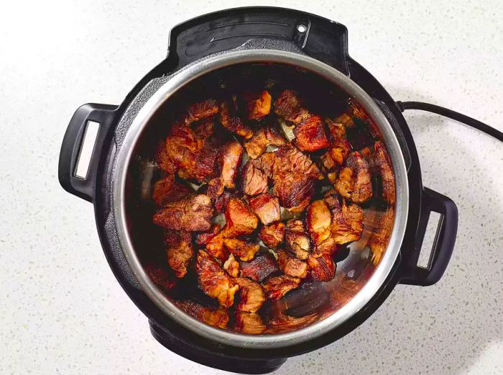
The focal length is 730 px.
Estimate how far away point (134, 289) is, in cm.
60.8
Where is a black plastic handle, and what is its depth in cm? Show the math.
Position in the image: (438, 242)
Edge pixels: (421, 285), (444, 196)
Span in the image = sqrt((444 - 421)^2 + (285 - 196)^2) = 92 px
True span: about 7.9 cm
Depth = focal length * true span / span in the image = 730 * 7.9 / 92 = 62.7 cm
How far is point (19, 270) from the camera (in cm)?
70.6
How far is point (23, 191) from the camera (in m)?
0.706
